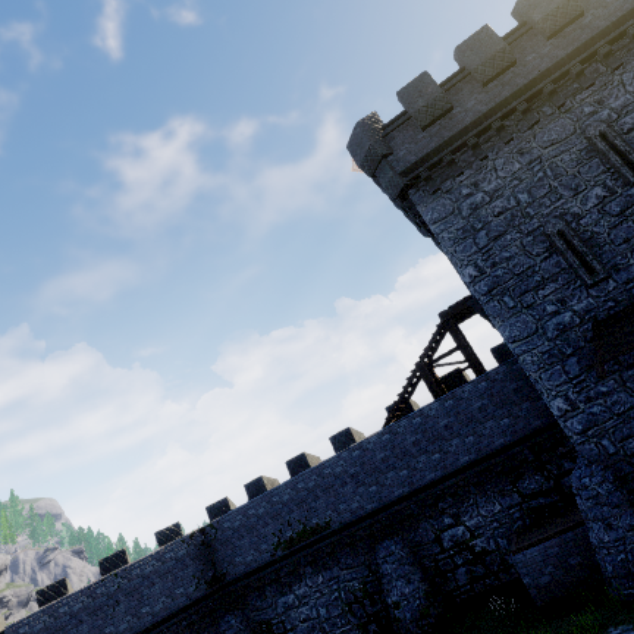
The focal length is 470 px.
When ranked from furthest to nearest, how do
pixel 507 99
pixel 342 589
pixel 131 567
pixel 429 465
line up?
pixel 131 567 → pixel 342 589 → pixel 429 465 → pixel 507 99

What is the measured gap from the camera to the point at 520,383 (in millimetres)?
18132

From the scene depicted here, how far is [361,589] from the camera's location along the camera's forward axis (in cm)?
2065

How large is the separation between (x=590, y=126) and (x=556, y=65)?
8.07 ft

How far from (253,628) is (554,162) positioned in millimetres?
22916

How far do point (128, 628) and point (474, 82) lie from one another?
26015 mm

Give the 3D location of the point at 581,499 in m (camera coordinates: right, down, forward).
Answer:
(7.70, 5.18, 14.32)

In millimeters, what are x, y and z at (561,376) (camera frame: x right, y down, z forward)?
(7579, 1742, 14815)

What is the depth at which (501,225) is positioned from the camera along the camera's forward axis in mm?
15895

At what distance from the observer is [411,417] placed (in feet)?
65.0

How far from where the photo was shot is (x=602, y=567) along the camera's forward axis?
1393cm

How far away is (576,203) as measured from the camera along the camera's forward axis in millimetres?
14939

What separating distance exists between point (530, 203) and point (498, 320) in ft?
13.6

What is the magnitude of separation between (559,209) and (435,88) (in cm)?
614

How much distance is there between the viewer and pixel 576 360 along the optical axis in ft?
48.1

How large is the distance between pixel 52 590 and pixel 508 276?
2601 cm

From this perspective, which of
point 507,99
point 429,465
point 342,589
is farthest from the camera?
point 342,589

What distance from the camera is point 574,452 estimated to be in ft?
57.9

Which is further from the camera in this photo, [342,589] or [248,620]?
[248,620]

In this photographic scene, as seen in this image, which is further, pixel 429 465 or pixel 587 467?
pixel 429 465

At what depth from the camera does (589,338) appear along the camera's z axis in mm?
14544

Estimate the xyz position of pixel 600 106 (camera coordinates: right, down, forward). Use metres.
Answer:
(9.45, -7.04, 14.79)

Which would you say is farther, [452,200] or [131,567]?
[131,567]
